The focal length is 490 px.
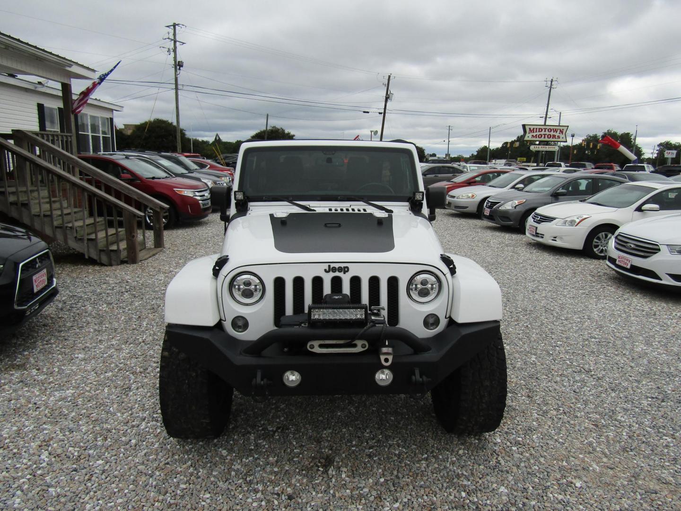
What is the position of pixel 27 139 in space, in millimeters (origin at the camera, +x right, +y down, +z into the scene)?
(-5524, -2050, 8633)

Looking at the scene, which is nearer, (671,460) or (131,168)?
(671,460)

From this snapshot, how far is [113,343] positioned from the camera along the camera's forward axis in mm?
4539

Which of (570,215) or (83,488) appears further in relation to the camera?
(570,215)

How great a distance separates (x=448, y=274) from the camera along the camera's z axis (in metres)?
2.70

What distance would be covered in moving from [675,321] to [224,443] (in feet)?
16.8

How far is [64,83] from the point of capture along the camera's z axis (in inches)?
460

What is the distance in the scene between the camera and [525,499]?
255cm

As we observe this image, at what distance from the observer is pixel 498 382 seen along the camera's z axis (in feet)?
9.06

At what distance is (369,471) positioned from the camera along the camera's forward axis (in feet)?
9.05

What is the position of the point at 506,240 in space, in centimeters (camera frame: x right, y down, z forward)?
(367, -33, 1082)

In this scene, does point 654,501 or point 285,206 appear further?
point 285,206

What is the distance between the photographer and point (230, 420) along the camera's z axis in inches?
127

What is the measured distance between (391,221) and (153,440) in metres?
2.05

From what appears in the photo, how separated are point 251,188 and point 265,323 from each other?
1.55 meters

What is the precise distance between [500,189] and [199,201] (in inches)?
343

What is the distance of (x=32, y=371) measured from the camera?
395cm

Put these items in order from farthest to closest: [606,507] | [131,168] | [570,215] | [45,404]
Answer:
1. [131,168]
2. [570,215]
3. [45,404]
4. [606,507]

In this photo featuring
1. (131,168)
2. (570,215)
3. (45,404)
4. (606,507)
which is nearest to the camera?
(606,507)

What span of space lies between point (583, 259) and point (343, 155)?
6.63 metres

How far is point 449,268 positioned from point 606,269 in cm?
653

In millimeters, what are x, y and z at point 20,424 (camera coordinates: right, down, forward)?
(-2074, 1094, 3164)

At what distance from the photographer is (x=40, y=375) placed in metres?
3.88
